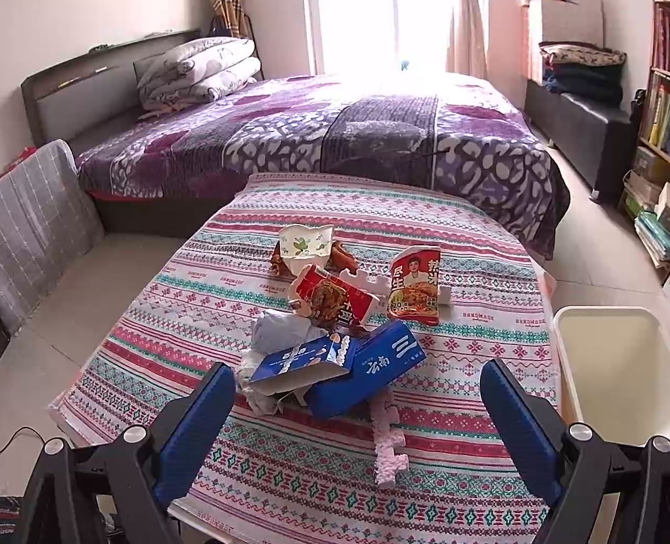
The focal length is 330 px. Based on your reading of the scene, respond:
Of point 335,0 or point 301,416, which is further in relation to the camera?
point 335,0

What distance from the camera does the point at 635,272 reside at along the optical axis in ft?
2.427

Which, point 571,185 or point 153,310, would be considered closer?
point 153,310

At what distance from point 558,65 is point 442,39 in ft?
3.729

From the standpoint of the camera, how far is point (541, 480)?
2.38 inches

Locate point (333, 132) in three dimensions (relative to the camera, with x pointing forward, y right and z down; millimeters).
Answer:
(745, -8, -338)

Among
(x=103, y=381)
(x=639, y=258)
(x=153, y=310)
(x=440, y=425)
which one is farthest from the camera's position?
(x=639, y=258)

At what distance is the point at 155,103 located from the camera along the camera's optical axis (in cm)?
157.9

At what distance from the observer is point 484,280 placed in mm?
428

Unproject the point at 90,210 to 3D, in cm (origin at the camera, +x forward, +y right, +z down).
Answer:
(112.2, -107.4, -27.0)

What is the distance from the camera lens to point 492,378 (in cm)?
10.3

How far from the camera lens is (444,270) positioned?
45.6 cm

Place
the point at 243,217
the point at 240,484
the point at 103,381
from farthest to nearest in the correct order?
the point at 243,217 > the point at 103,381 > the point at 240,484

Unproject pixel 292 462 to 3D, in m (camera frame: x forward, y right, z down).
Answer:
(0.271, -0.043, 0.180)

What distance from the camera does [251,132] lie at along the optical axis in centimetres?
83.9

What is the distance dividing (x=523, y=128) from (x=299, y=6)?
2.444 m

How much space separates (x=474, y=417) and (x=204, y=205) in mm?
908

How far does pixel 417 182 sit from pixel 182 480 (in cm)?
70.7

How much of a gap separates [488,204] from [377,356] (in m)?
0.513

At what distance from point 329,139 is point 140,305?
0.543 metres

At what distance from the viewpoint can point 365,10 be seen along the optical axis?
2059 mm

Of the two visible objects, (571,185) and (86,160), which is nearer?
(86,160)

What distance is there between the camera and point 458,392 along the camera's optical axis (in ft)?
1.014
